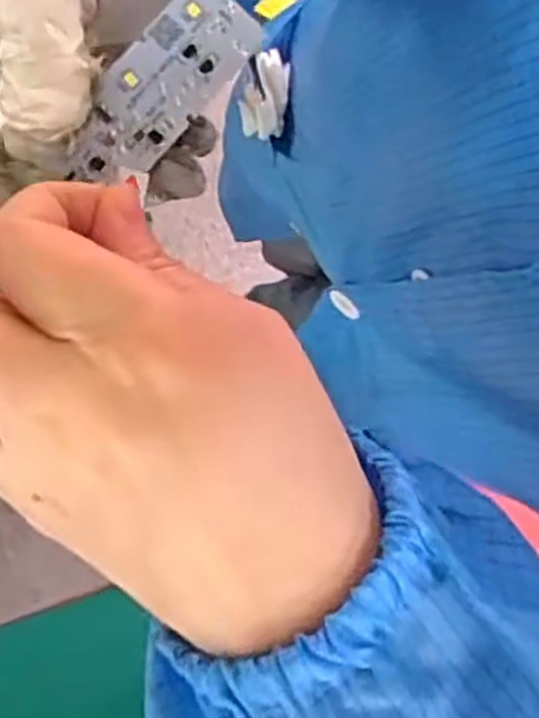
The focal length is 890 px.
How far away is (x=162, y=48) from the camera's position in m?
0.218

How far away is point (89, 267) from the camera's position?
0.588ft

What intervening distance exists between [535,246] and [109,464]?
0.166m

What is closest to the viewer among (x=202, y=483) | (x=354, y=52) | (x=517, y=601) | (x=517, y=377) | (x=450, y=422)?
(x=202, y=483)

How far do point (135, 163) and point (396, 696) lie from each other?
13.5cm

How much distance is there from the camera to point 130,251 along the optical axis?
0.674 ft

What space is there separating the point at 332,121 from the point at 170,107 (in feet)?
0.737

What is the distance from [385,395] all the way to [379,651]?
0.297 m

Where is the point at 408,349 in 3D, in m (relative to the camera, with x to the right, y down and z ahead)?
(0.065, -0.006, 0.420)

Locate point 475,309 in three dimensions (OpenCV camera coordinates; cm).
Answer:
(7.9, -2.0, 34.2)

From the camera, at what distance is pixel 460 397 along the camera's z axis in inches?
15.45

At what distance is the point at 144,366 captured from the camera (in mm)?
173

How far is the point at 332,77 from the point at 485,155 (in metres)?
0.135

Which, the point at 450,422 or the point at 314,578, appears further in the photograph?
the point at 450,422

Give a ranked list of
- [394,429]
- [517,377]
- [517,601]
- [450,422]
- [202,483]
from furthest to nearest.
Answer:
1. [394,429]
2. [450,422]
3. [517,377]
4. [517,601]
5. [202,483]

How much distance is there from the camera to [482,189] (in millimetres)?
309

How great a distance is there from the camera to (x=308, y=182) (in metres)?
0.504

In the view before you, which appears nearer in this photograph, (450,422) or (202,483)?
(202,483)

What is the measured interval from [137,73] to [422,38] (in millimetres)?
142

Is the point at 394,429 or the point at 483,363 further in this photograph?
the point at 394,429

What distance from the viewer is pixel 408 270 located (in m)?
0.383

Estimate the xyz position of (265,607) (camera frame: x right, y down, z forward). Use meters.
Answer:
(-0.001, 0.049, 0.194)

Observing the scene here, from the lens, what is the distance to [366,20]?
1.150 feet
